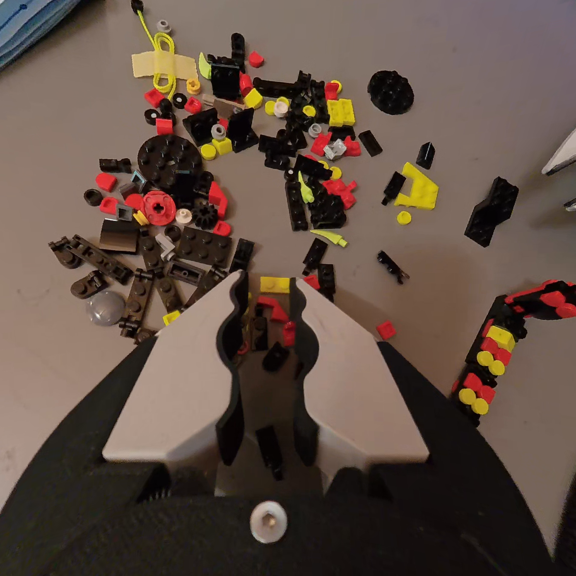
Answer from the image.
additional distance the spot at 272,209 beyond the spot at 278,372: 26 millimeters
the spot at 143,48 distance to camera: 184 millimeters
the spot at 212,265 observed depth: 154 millimeters
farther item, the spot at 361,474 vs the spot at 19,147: the spot at 19,147
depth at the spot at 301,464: 139 millimeters
